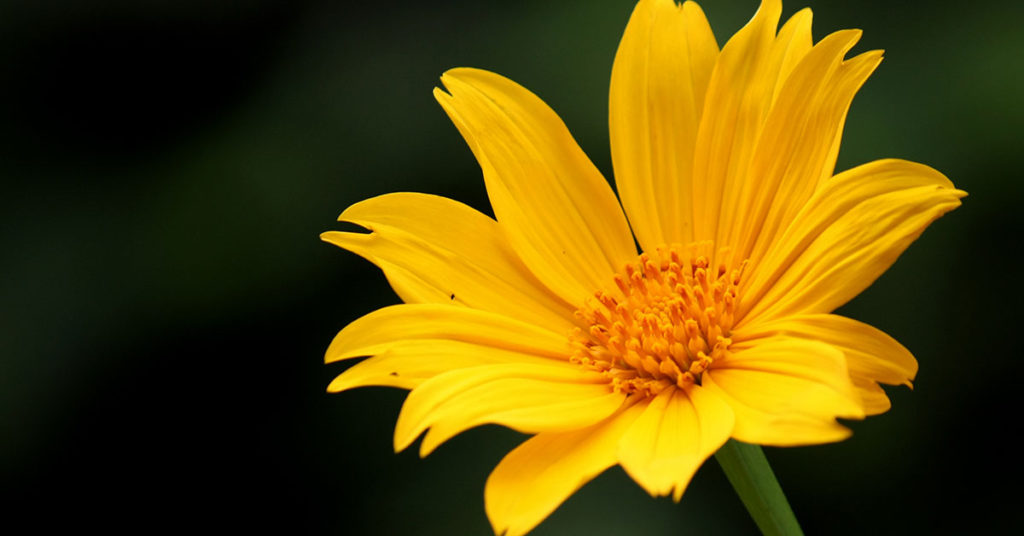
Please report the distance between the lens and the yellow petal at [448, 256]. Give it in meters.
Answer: The yellow petal at [448, 256] sits about 0.149 meters away.
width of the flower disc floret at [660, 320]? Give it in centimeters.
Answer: Close to 1.6 centimeters.
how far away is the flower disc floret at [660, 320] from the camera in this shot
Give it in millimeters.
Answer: Depth: 148 millimeters.
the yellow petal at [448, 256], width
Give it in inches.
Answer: About 0.3 inches, judging by the image.
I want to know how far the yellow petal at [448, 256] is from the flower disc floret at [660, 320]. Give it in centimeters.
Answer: About 1.9 centimeters, straight-line.
